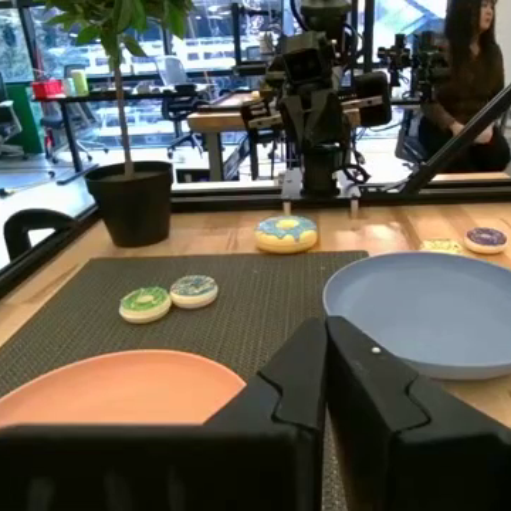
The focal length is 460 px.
[request] What's the forward offset of the blue plate at pixel column 463, row 318 from the fingertips along the tool axis?
[reply] 0.260m
[request] What's the sideways correction so the jaws line up with the blue plate at pixel column 463, row 318?
[reply] right by 0.142m
